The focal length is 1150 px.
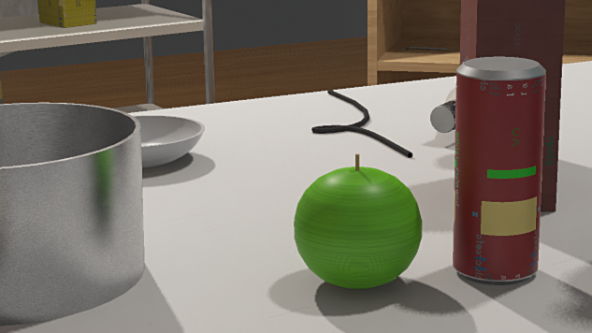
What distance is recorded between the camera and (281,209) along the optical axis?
0.87 meters

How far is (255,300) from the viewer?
0.69 m

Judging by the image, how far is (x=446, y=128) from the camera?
102.8cm

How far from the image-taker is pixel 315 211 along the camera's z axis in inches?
26.92

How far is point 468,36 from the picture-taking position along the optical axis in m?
0.86

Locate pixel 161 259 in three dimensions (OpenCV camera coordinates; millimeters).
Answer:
(-90, 62, 766)

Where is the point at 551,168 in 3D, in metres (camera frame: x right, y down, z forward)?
(0.185, 0.002, 0.838)

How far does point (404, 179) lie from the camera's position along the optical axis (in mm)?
935

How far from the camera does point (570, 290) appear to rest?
703 millimetres

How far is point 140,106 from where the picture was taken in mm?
2383

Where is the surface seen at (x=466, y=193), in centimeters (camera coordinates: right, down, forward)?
(10.3, 1.6, 70.3)

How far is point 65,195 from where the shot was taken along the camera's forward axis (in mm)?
657
